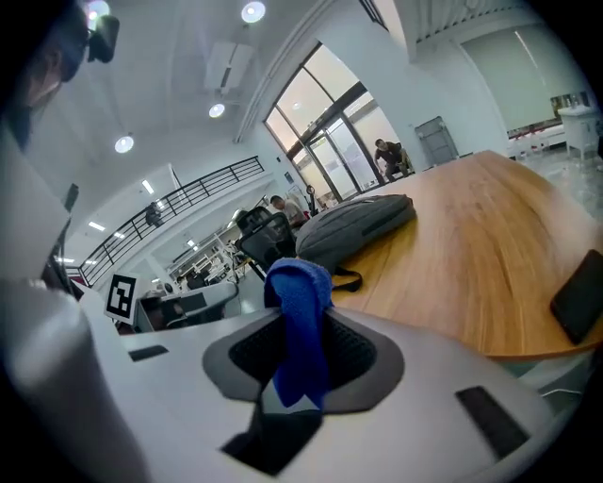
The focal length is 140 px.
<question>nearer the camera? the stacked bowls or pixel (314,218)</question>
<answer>Stacked bowls not visible</answer>
<question>What is the depth value of the backpack?</question>
<answer>Roughly 0.384 m</answer>
